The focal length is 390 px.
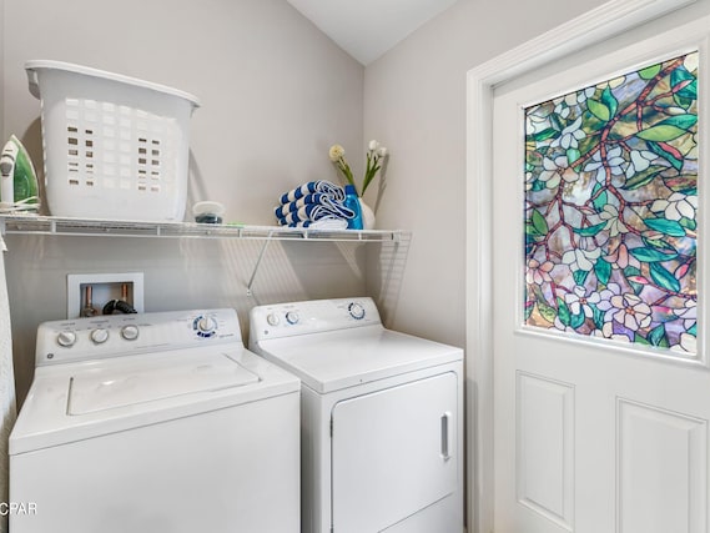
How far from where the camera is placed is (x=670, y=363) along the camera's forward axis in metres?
1.24

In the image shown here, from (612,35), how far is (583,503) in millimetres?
1641

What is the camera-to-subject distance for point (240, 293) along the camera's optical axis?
6.40 ft

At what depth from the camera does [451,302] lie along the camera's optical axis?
1866 millimetres

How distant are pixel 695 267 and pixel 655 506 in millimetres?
761

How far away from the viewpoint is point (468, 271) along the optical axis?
176cm

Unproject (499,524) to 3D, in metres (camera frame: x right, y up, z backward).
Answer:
(0.63, -1.13, -1.74)

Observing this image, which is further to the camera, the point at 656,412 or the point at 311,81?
the point at 311,81

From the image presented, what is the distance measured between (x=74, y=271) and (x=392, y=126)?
1.66 m

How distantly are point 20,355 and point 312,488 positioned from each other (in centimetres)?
122

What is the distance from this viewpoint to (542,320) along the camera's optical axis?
1.61m

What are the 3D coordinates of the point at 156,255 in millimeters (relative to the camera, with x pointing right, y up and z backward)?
(-882, 50, -1734)

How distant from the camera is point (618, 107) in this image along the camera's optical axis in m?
1.37

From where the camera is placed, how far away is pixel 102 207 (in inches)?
51.4

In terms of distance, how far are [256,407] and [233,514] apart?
0.30 metres

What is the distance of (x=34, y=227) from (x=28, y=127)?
38 centimetres

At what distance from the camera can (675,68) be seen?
1233mm

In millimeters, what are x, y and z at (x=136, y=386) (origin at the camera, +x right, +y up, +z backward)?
(-680, -373, -1213)

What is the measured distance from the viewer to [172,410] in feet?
3.45

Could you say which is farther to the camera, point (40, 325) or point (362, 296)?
point (362, 296)

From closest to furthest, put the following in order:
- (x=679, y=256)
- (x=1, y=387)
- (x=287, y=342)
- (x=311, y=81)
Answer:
(x=1, y=387) → (x=679, y=256) → (x=287, y=342) → (x=311, y=81)

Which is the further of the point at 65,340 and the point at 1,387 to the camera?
the point at 65,340

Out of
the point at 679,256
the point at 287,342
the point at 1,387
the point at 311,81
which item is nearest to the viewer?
the point at 1,387
